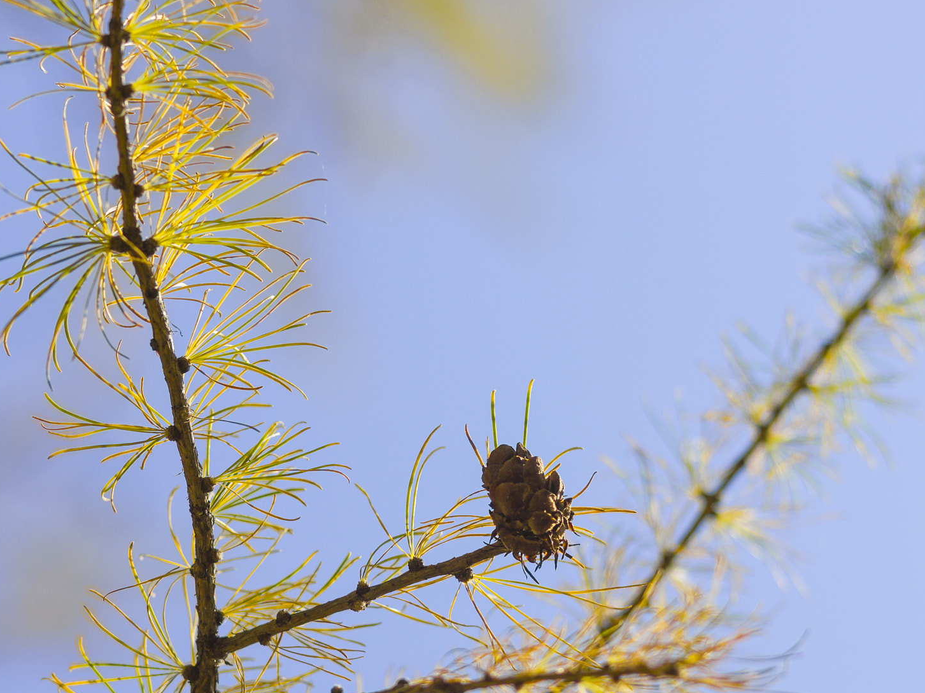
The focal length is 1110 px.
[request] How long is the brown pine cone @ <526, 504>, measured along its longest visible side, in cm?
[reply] 2.5 centimeters
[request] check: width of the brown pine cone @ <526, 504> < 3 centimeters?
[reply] Yes
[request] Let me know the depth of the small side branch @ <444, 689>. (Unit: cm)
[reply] 22.5 centimeters
